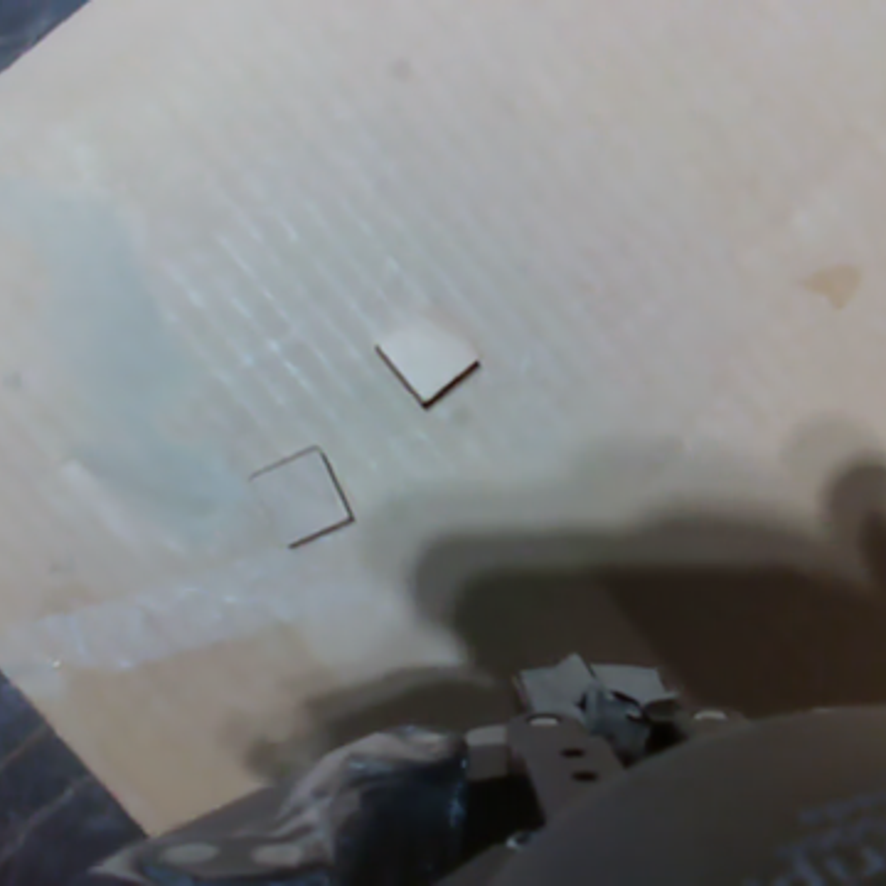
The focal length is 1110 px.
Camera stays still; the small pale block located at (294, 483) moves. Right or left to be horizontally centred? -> right
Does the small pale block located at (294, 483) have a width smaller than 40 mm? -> yes
